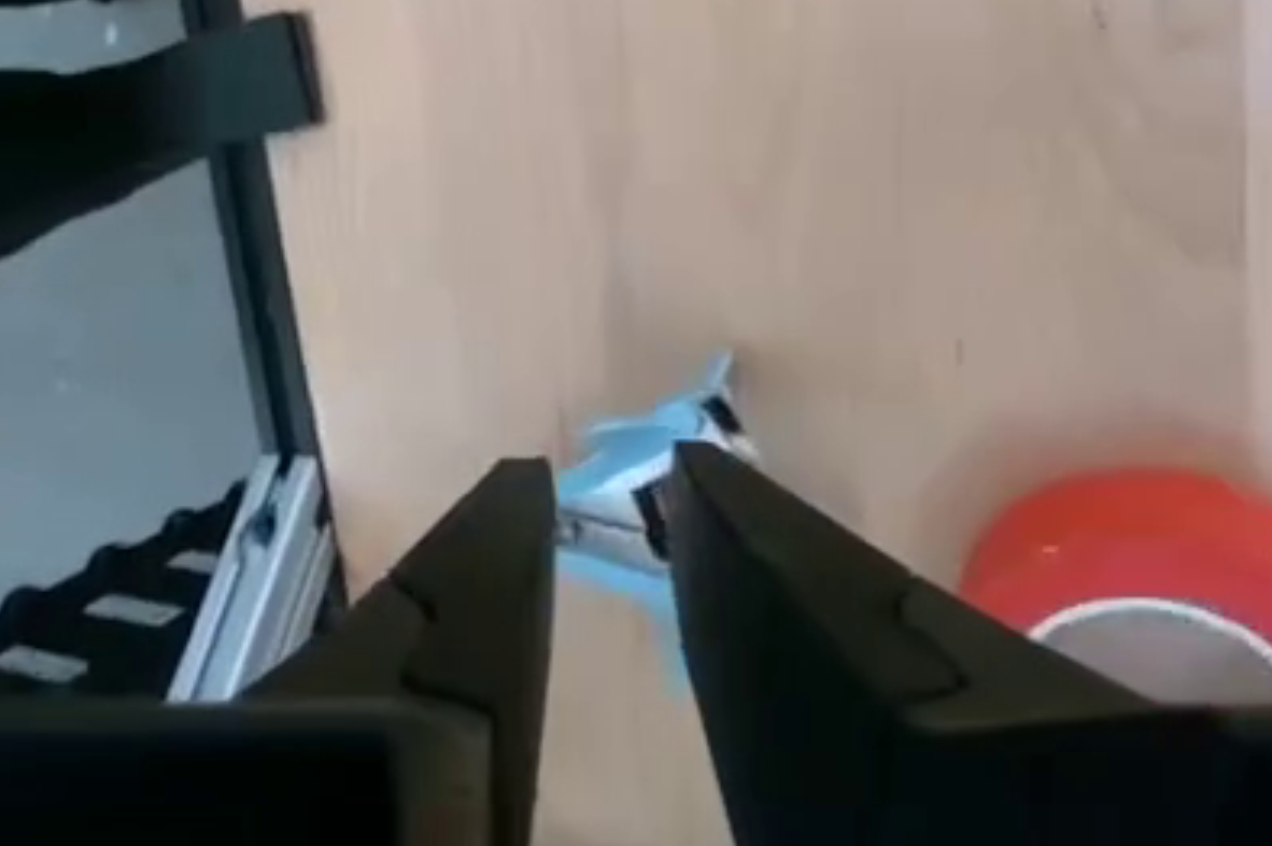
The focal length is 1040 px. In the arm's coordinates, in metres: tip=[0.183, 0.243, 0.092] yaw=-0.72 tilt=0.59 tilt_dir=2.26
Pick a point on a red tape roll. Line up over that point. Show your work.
Red tape roll: at (1128, 531)
Going straight down, the gripper lands at: (839, 308)
Offset right in the image: about 0.047 m
Offset up in the image: about -0.022 m
Image right, in the arm's axes = (cos(yaw), sin(yaw)) = (cos(-0.72), sin(-0.72)) = (0.752, -0.659)
Image up, in the arm's axes = (-sin(yaw), cos(yaw)) = (0.659, 0.752)
Move = offset right * image right + offset up * image up = 0.047 * (0.752, -0.659) + (-0.022) * (0.659, 0.752) = (0.021, -0.048) m
Goal = tip + move = (0.183, 0.243) + (0.021, -0.048) = (0.204, 0.195) m
Length of the move = sqrt(0.021^2 + (-0.048)^2) = 0.052 m
Already lined up (within 0.02 m)? 0.052 >= 0.02, so no
